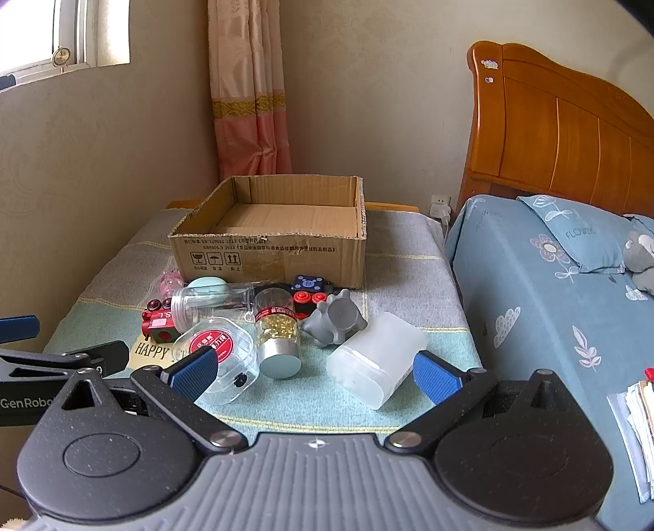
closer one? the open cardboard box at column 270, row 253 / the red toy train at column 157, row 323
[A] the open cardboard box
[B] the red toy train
B
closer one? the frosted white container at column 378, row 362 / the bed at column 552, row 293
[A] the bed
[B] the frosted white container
B
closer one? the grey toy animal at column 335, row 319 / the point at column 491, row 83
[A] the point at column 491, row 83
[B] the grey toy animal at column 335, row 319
B
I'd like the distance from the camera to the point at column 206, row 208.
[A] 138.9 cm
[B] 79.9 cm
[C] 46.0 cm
C
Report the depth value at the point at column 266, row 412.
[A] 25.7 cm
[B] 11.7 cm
A
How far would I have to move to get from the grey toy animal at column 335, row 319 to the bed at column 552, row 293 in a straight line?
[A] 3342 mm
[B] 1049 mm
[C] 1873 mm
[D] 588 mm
D
